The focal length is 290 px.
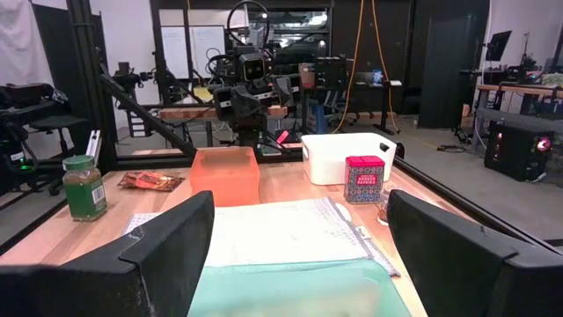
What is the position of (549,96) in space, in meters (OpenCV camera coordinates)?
(2.587, -0.571, 2.729)

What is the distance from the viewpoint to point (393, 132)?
471.1 centimetres

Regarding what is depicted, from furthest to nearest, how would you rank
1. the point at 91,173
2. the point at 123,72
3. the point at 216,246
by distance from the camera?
the point at 123,72 → the point at 91,173 → the point at 216,246

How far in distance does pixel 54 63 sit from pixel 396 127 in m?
4.818

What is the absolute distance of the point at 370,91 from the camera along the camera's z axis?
4.791m

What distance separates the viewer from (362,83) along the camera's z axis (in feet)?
14.739

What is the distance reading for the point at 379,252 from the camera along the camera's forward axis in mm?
394

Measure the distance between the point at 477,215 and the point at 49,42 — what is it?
369.3 centimetres

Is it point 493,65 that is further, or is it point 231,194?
point 493,65

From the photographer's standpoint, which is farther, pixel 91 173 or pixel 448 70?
pixel 448 70

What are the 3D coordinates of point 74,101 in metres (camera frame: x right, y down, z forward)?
(-2.126, -0.560, 2.932)

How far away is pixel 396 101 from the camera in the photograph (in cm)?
509.2

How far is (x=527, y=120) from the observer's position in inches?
111.41

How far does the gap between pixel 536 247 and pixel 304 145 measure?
604 millimetres

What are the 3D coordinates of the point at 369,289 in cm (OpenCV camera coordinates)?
(10.4, 15.4, 33.1)

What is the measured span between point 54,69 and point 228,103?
127.11 inches

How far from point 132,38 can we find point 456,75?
15.843 ft

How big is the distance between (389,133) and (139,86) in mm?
3852

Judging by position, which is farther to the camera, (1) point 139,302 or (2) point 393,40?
(2) point 393,40

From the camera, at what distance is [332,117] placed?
15.263 ft

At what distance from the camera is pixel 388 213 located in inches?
4.27

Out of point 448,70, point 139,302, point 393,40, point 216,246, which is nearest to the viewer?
point 139,302

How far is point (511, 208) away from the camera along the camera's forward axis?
7.384ft
